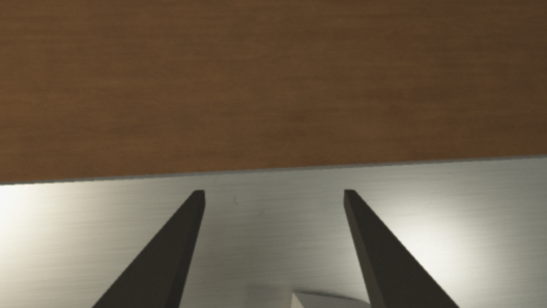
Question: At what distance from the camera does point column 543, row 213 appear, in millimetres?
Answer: Around 239 millimetres.

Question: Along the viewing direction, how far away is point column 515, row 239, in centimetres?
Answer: 23.6 centimetres or so.

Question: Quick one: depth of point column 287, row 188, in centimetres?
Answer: Its depth is about 22.4 centimetres.

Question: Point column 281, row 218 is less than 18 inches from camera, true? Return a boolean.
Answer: true

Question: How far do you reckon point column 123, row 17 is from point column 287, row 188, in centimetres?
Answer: Estimated: 74.0 centimetres.

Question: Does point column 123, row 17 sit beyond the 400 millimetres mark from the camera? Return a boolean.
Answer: true

